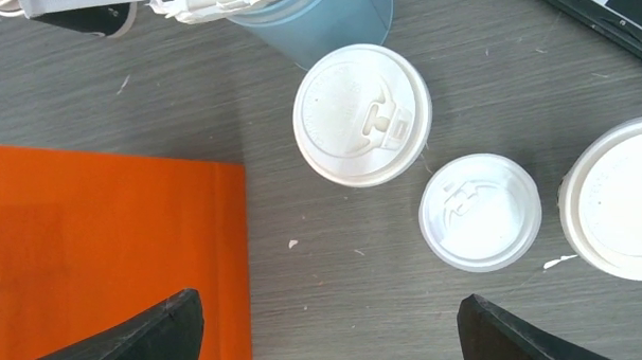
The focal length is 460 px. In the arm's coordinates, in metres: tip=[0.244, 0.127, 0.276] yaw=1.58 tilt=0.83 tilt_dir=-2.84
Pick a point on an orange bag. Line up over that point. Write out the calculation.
Orange bag: at (105, 230)
Where the gripper would land: (425, 242)
Offset right in the image ≈ -0.164 m
Offset up in the image ≈ 0.018 m
Image right, in the arm's axes = (cos(yaw), sin(yaw)) = (cos(1.58), sin(1.58)) = (-0.009, 1.000)
Image up, in the arm's axes = (-sin(yaw), cos(yaw)) = (-1.000, -0.009)
Move = offset right * image right + offset up * image up = -0.164 * (-0.009, 1.000) + 0.018 * (-1.000, -0.009) = (-0.017, -0.164) m
Goal = tip + move = (0.244, 0.127) + (-0.017, -0.164) = (0.227, -0.037) m
Distance to move = sqrt((-0.017)^2 + (-0.164)^2) = 0.165 m
Already lined up (within 0.02 m)? 0.165 >= 0.02, so no
